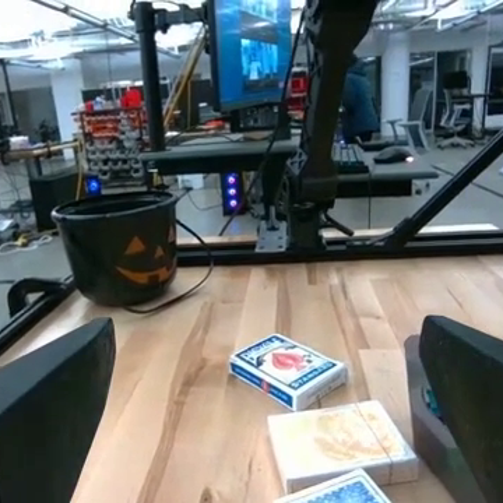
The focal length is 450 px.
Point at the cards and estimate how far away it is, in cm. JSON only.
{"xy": [287, 370], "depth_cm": 41.3}
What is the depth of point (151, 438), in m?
0.369
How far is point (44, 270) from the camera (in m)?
3.301
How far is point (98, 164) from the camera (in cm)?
518.0
